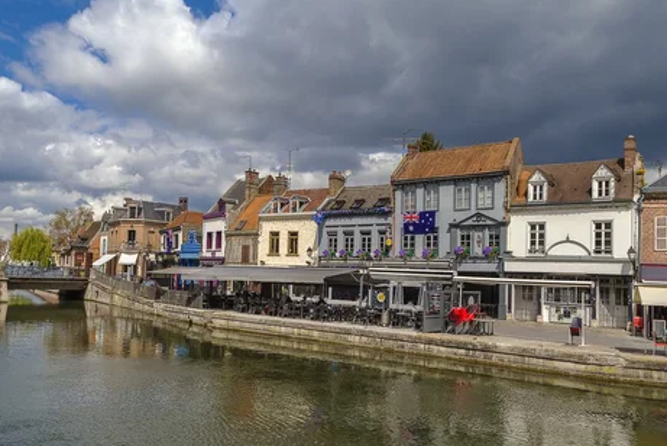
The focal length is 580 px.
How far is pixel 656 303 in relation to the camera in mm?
21081

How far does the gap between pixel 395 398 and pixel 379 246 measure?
17.2 metres

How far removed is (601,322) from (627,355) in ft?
26.3

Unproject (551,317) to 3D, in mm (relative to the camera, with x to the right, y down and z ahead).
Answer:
(9567, 4163, 25756)

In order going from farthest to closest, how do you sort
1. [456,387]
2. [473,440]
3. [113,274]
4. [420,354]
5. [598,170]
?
1. [113,274]
2. [598,170]
3. [420,354]
4. [456,387]
5. [473,440]

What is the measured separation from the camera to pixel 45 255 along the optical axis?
61526mm

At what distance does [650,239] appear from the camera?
23.1 meters

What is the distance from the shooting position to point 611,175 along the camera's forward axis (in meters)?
24.8

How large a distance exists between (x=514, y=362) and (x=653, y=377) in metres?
3.79

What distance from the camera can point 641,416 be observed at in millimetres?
14115

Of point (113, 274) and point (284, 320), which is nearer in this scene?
point (284, 320)

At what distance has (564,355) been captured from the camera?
58.2ft

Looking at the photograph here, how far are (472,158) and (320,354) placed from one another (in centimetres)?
1360

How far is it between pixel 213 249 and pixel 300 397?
2810 centimetres

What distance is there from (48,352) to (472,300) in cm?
1718

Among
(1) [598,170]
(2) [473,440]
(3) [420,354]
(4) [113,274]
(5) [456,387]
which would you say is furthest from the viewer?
(4) [113,274]

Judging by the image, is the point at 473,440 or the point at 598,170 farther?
the point at 598,170

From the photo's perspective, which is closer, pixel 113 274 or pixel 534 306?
pixel 534 306

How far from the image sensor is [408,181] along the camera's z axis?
30.8 m

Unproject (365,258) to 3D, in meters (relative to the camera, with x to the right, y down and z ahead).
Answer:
(1.72, 1.94, 31.54)

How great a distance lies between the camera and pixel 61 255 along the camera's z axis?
7169 cm

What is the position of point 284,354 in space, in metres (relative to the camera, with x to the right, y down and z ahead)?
(-1.87, 4.95, 21.76)

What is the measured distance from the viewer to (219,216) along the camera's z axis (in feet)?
136
